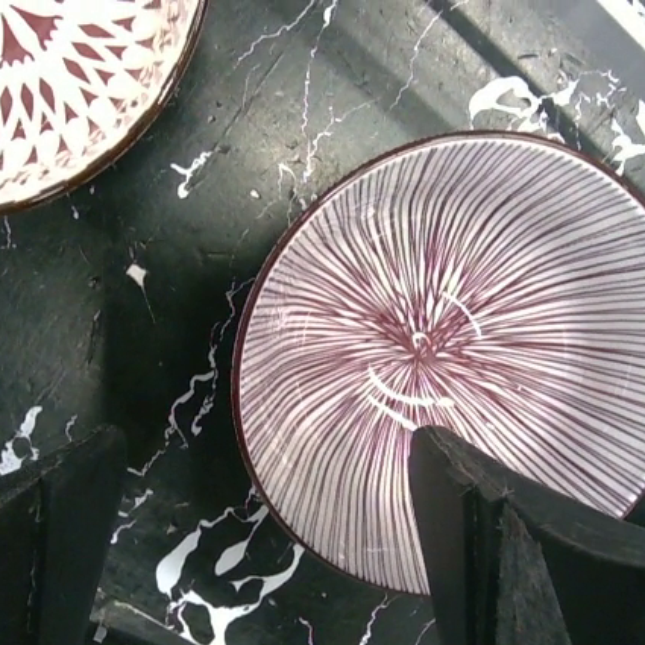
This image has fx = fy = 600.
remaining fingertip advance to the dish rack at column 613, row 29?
Around 2.2 inches forward.
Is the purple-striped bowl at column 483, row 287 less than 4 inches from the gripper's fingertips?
Yes
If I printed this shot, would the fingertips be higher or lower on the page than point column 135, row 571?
In the shot, the fingertips appear higher than point column 135, row 571.
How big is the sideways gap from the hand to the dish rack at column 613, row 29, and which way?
From here, 3.0 inches right.
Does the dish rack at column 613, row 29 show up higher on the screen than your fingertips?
Yes.
